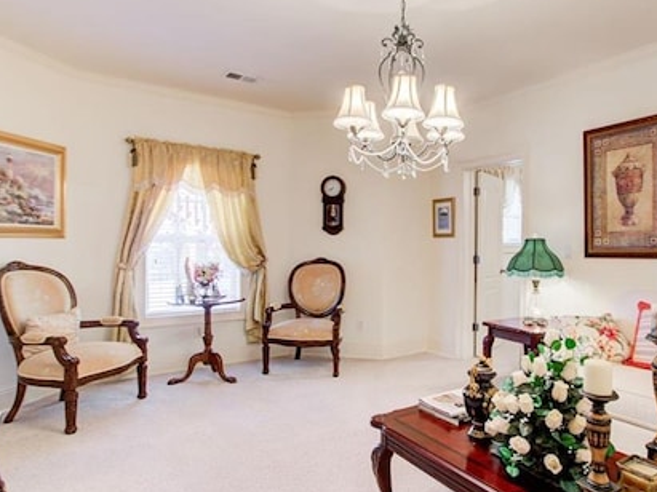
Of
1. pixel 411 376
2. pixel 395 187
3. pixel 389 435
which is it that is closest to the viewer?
pixel 389 435

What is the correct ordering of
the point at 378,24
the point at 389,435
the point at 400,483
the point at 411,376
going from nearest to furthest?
the point at 389,435 < the point at 400,483 < the point at 378,24 < the point at 411,376

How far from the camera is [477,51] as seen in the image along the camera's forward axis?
3.36 m

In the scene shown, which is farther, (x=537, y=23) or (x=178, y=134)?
(x=178, y=134)

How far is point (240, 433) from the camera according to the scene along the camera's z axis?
126 inches

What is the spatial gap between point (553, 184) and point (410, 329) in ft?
7.39

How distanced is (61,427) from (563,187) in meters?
4.12

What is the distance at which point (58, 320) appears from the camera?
148 inches

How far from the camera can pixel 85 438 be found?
3.24 metres

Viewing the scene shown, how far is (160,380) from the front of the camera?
447cm

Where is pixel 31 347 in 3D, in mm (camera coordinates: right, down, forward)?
(-2039, 708, 3653)

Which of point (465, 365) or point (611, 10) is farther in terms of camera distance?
point (465, 365)

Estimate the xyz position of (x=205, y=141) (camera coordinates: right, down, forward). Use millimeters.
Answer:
(-1186, -1044, 4917)

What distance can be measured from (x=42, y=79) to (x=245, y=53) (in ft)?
5.47

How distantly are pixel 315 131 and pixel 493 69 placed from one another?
84.8 inches

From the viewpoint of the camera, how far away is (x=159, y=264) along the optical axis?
477 centimetres

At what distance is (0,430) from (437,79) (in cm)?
405

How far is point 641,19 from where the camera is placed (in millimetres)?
2735

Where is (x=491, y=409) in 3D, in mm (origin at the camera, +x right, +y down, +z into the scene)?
(644, 644, 1786)

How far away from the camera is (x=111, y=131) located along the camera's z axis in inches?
177

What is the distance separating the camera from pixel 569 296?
12.2ft

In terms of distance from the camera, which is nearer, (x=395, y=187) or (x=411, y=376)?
(x=411, y=376)

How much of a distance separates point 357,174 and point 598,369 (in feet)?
13.5
